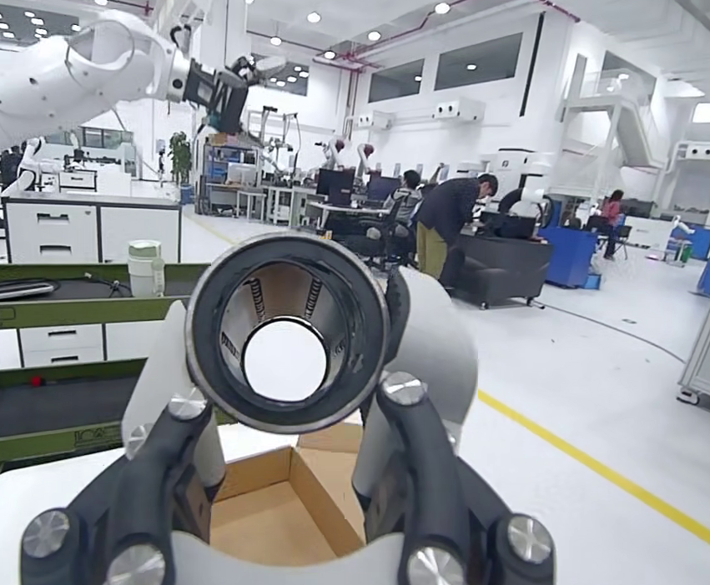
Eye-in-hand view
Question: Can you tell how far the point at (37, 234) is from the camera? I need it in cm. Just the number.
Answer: 142.8

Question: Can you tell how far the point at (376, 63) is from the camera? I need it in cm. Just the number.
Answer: 686.7

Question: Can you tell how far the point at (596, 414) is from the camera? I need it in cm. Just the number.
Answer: 218.2

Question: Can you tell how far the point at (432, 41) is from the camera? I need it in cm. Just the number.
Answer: 657.4

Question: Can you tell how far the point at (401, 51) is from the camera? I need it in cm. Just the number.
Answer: 672.4

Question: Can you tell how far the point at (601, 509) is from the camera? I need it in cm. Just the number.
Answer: 149.6

